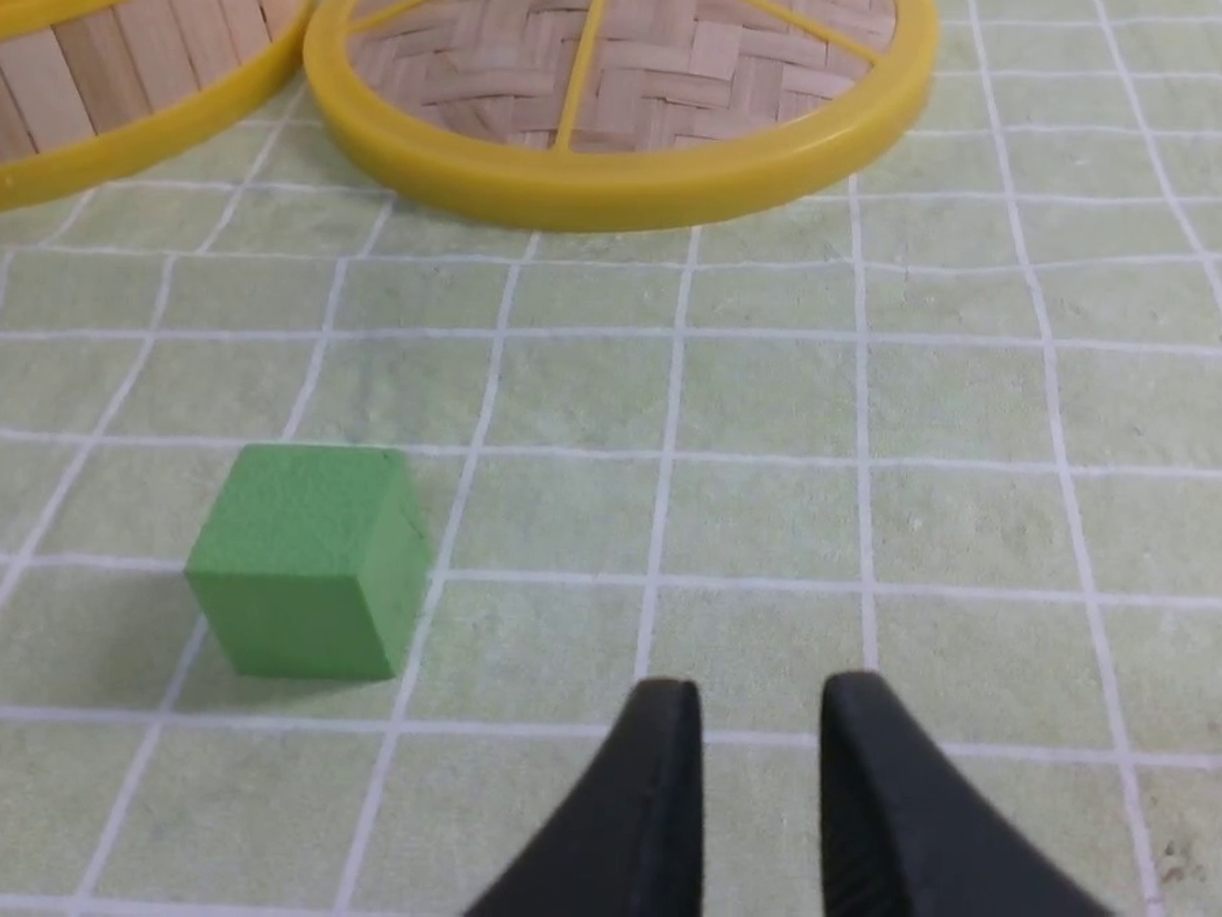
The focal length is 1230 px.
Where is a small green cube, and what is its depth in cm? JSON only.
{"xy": [307, 559], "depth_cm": 23.6}
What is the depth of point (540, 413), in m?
0.315
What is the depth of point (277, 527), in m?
0.242
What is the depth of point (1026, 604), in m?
0.267
